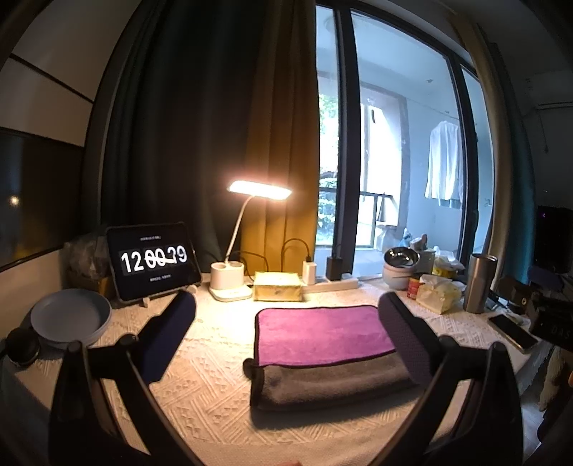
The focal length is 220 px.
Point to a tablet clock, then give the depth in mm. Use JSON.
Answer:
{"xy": [154, 261], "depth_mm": 476}

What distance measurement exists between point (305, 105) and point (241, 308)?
22.50 inches

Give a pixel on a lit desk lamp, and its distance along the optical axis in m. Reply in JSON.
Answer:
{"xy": [259, 189], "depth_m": 0.468}

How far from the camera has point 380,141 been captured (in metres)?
2.171

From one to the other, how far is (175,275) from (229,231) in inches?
8.33

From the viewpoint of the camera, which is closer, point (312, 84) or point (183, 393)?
point (183, 393)

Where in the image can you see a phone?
(512, 331)

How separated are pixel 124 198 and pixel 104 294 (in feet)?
1.025

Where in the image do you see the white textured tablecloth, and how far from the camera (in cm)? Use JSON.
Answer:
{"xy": [214, 394], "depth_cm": 22.2}

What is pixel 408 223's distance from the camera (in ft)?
7.419

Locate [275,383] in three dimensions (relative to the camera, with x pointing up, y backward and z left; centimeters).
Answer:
(-19.5, -23.6, 1.2)

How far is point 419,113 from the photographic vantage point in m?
1.827

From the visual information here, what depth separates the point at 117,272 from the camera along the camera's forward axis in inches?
15.01

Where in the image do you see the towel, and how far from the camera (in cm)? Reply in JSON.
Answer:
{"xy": [322, 333], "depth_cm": 39.4}

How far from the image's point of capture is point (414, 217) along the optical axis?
7.237 feet

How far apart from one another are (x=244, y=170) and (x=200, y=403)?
22.67 inches

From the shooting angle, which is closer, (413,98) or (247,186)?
(247,186)

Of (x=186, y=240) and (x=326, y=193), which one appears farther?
(x=326, y=193)

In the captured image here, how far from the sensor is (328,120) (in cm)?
79.8

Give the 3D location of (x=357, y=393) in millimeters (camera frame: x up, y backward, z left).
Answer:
(-205, -214, -92)

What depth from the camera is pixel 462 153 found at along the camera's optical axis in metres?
0.940

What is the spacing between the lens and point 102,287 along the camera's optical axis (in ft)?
1.148

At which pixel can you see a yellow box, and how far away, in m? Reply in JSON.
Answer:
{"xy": [277, 286], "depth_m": 0.531}
